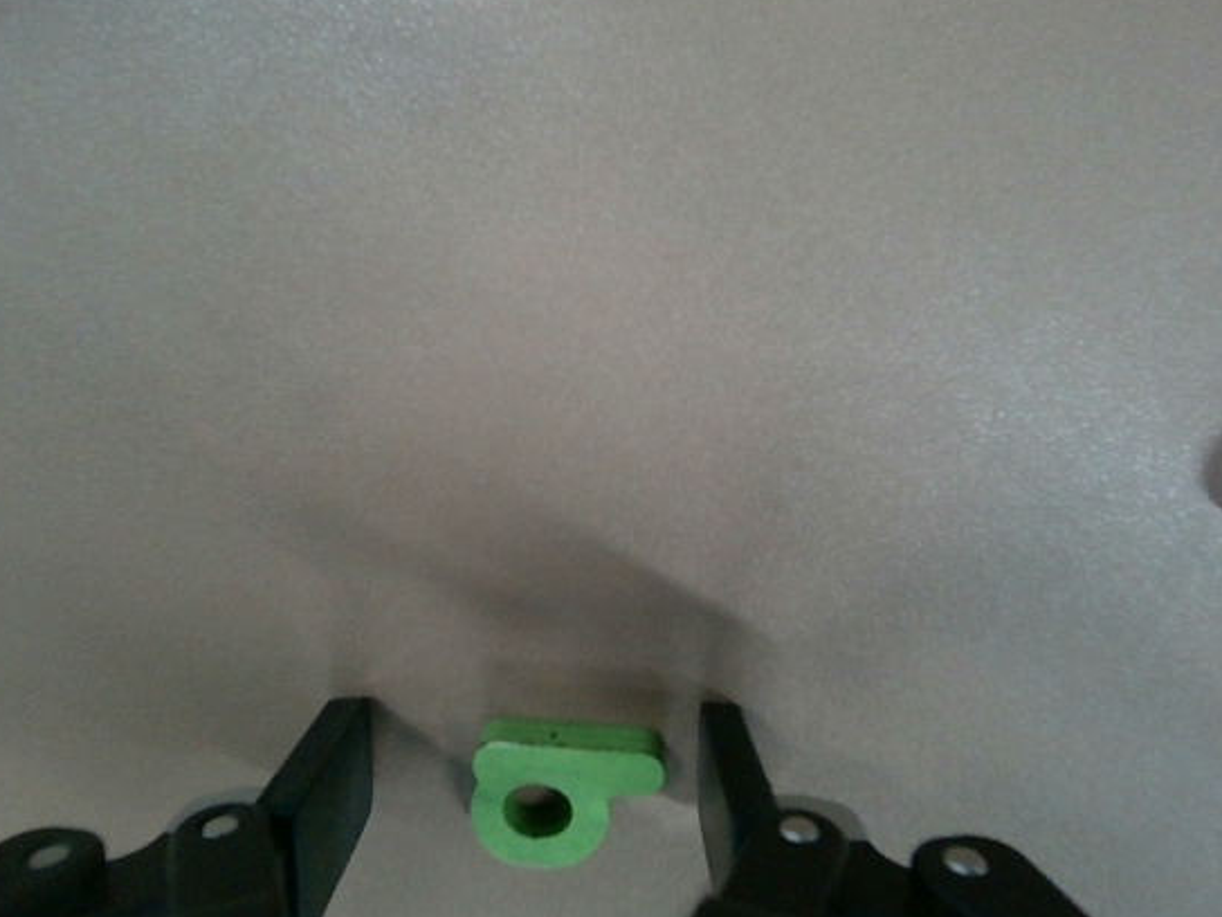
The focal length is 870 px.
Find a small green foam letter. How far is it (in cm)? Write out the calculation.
Location: (562, 787)
Edge pixels: (562, 865), (572, 722)
Apparent size = sqrt((572 - 562)^2 + (865 - 722)^2) = 143 px
Physical size ≈ 2.6 cm
Depth = focal length * physical size / apparent size = 870 * 2.6 / 143 = 15.8 cm
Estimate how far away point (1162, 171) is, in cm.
13.0
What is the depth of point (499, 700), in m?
0.152
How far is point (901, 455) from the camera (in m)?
0.140
